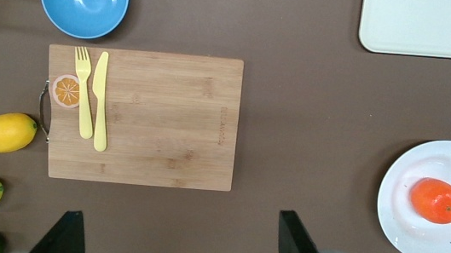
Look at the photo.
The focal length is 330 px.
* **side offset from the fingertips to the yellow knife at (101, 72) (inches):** left 6.4
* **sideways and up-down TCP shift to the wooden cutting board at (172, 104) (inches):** left 1.7, then up 0.3
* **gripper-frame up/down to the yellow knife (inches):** up 2.4
